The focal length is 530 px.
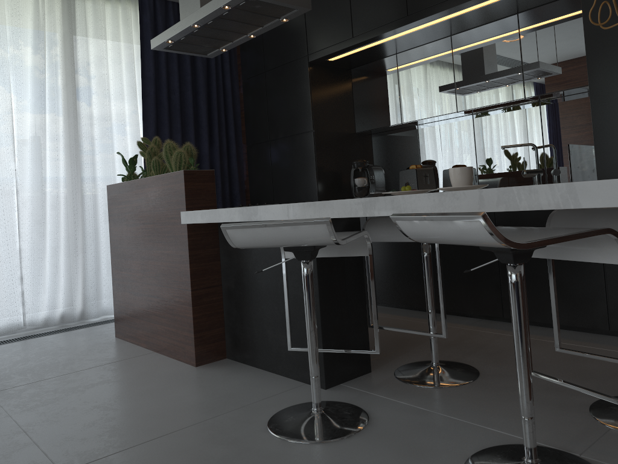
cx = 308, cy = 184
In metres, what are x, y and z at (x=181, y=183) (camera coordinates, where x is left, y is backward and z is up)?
(0.63, -2.65, 0.01)

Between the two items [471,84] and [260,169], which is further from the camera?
[260,169]

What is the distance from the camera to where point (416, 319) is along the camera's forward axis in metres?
3.26

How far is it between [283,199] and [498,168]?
1737mm

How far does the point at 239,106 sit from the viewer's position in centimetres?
495

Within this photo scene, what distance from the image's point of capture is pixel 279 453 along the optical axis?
1630mm

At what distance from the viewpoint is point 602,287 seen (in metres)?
2.62

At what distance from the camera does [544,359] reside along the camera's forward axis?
92.0 inches

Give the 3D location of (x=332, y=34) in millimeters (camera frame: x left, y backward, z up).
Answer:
(-178, -3986, 1122)

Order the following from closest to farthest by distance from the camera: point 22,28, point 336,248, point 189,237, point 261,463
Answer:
point 261,463
point 336,248
point 189,237
point 22,28

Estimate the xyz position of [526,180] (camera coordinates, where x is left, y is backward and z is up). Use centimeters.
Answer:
(-146, -359, 3)

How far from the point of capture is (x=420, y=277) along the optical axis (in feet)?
11.3

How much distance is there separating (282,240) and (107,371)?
1517 mm

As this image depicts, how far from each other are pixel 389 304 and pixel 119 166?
235cm

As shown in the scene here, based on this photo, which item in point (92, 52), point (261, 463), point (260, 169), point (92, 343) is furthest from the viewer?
point (260, 169)

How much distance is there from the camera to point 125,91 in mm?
4318

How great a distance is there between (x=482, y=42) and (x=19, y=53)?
3.23m

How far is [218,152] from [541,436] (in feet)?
11.8

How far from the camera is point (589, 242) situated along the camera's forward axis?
141 cm

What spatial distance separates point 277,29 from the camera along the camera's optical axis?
14.7ft

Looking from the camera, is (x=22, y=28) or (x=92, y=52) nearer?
(x=22, y=28)

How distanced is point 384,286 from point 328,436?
2.03 m

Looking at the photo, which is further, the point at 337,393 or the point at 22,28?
the point at 22,28
